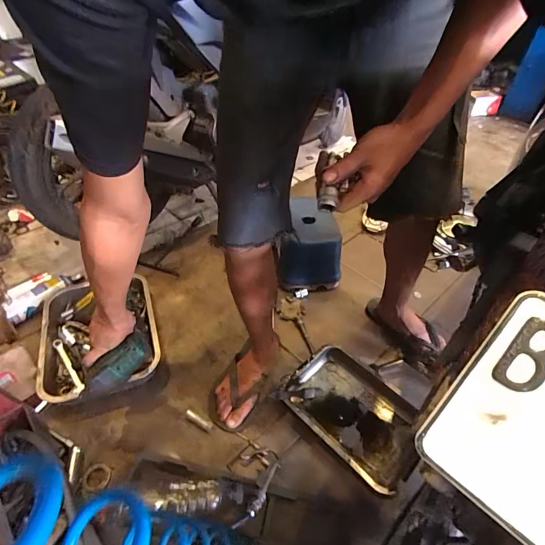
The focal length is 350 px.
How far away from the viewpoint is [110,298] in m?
0.54

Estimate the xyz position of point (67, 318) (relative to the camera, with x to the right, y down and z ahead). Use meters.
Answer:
(-0.577, 0.130, 0.979)

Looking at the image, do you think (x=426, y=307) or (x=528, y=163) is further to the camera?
(x=426, y=307)

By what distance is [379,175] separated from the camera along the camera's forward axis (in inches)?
15.35

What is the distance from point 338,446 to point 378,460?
0.10m

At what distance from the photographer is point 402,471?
73.1 cm

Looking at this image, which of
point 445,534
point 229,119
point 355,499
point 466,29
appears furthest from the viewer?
point 355,499

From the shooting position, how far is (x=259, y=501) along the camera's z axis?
61.5cm

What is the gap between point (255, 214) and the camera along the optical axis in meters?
0.52

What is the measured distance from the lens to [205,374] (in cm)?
88.8

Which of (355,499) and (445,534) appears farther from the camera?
(355,499)

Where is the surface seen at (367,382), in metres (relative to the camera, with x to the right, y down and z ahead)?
(0.235, 0.272, 0.864)

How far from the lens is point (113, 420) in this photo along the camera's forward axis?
80.4cm

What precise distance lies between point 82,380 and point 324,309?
0.70 meters

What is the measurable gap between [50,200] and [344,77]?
0.88 metres

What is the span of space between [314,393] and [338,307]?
336 millimetres

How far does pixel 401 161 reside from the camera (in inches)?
15.85

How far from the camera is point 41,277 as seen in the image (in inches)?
42.64

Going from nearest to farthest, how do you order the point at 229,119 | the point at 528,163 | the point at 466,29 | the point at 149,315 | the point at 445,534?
the point at 466,29 < the point at 528,163 < the point at 229,119 < the point at 445,534 < the point at 149,315

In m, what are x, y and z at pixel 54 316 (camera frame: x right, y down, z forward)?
(-0.599, 0.120, 0.955)

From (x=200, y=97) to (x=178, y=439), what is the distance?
38.66 inches

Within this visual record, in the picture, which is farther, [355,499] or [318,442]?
[318,442]

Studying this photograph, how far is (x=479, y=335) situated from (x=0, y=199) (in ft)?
5.94
